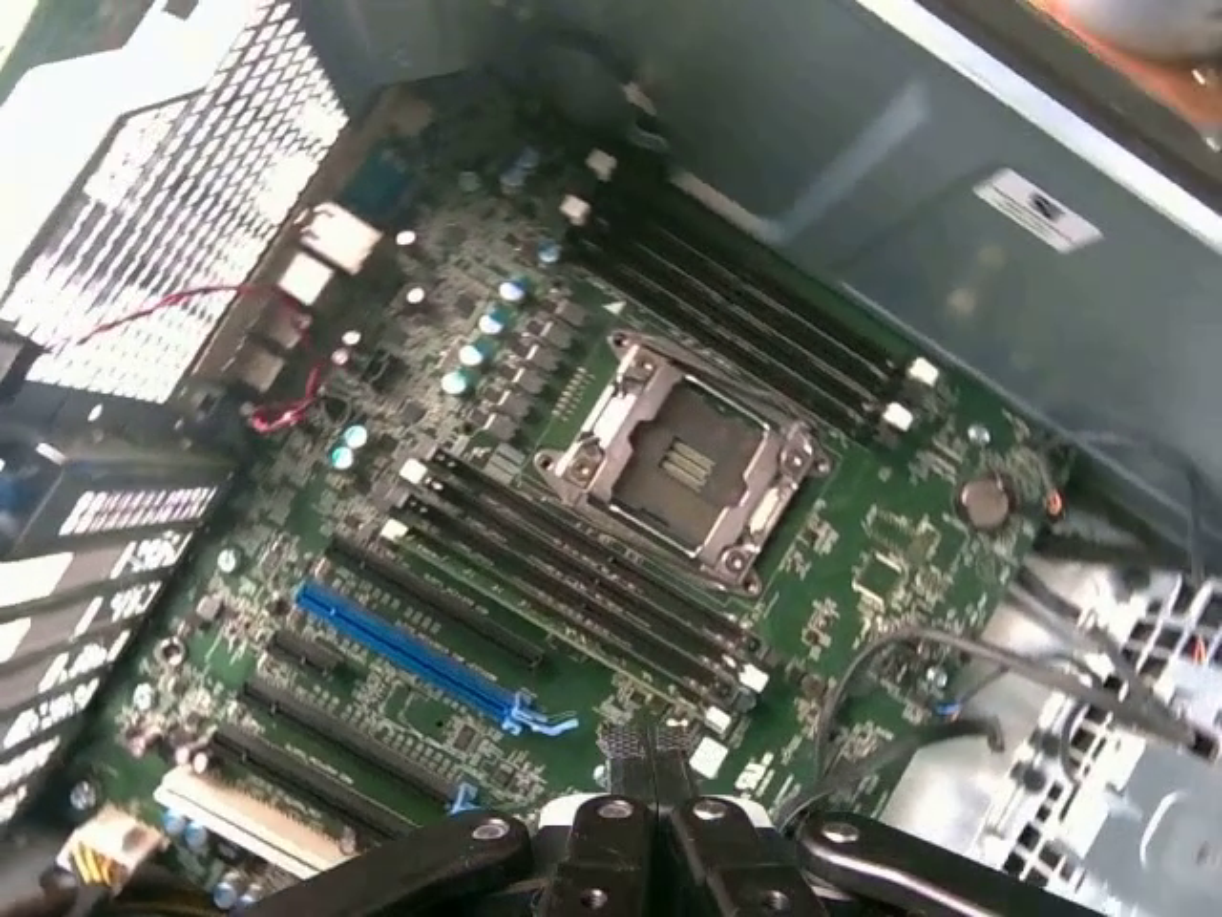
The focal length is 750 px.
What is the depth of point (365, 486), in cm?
29.1
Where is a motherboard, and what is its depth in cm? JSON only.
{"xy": [613, 472], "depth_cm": 29.1}
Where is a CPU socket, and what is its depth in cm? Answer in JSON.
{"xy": [697, 467], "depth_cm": 30.3}
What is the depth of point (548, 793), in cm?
29.6
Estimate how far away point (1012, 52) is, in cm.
15.7
